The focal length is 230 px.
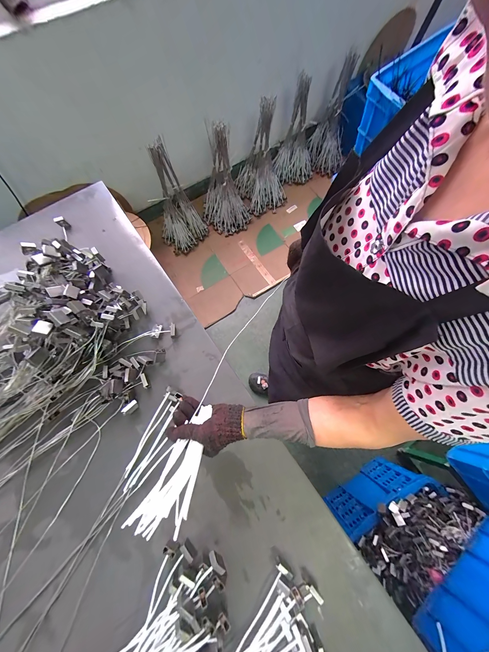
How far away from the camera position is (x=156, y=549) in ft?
1.50

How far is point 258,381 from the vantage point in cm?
125.3

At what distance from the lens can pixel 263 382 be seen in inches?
49.28

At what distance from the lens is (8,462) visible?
51.9 centimetres

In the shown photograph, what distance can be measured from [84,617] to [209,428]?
17.48 inches

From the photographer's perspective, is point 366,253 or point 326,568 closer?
point 366,253

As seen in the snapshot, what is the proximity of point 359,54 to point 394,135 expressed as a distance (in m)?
1.86

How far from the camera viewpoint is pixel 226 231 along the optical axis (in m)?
1.58

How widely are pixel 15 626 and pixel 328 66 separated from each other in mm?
2412

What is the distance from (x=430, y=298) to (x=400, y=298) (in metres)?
0.02

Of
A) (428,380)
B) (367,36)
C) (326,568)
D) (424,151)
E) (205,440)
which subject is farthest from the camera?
(367,36)

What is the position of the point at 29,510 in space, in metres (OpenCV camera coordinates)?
(-0.472, 0.405, 0.490)

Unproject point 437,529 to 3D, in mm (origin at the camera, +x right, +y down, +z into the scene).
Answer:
(654, 694, 769)

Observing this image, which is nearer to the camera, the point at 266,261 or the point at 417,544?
the point at 417,544

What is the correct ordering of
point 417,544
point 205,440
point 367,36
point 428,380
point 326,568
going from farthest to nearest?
point 367,36, point 417,544, point 326,568, point 205,440, point 428,380

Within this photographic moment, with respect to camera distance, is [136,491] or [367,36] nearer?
[136,491]

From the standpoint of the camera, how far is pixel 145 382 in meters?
0.56

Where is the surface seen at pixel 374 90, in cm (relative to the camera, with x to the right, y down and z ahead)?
(49.1, -89.0, 85.7)

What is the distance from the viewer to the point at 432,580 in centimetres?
67.7

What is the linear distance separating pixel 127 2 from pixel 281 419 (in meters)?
1.46

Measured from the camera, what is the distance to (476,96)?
0.470 ft

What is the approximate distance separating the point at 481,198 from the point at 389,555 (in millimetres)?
1087

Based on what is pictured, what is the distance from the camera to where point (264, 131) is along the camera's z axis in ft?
3.98
